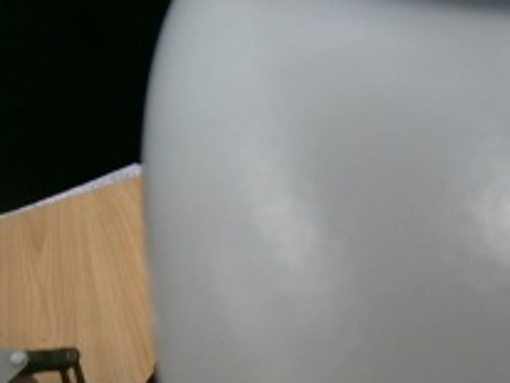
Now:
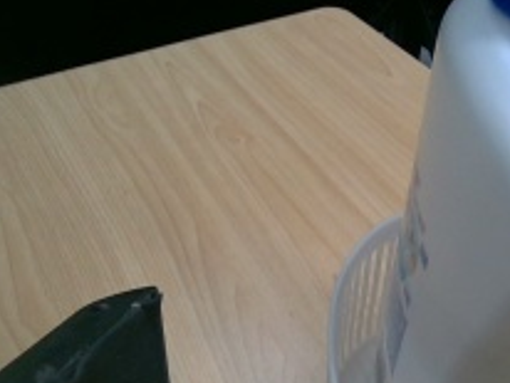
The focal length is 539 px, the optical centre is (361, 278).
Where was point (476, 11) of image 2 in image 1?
moved
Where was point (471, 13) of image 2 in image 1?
moved
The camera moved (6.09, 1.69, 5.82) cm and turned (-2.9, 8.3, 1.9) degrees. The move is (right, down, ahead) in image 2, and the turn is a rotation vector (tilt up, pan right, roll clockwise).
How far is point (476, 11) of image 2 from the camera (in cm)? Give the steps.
In image 1: it moved, so can't triangulate
Estimated depth ≈ 11.0 cm
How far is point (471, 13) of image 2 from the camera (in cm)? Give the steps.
In image 1: it moved, so can't triangulate
Estimated depth ≈ 11.1 cm
